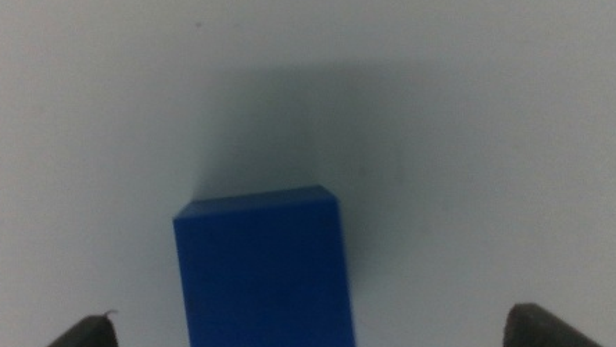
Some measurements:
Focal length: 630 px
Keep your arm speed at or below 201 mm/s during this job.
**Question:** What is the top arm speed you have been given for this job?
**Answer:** 201 mm/s

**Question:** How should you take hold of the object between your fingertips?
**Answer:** Grip it gently by opposite sides

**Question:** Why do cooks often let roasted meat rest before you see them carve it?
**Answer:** Resting helps the meat hold on to its juices when it is cut.

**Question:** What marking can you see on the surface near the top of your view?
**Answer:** A small dark speck

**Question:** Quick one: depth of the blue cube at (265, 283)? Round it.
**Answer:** In camera coordinates, the blue cube at (265, 283) has a depth of 0.18 metres.

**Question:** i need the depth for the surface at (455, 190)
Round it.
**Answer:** The surface at (455, 190) lies at roughly 0.24 metres from the camera.

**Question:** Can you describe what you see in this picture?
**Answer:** A blue block sits on a plain, pale grey surface, with dark gripper tips showing at the lower left and right edges.

